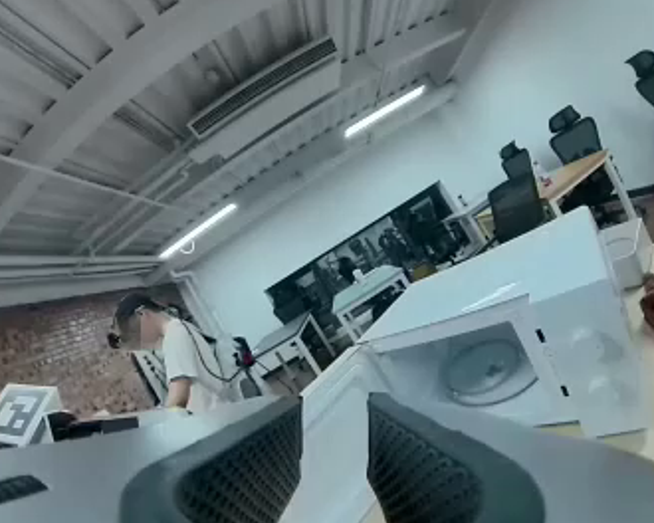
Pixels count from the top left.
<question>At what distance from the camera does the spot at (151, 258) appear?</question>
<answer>about 3.95 metres</answer>
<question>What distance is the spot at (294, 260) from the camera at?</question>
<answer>about 4.59 metres</answer>
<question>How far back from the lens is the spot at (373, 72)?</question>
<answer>about 3.02 metres</answer>
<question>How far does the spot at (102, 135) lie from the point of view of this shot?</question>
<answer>about 1.98 metres</answer>
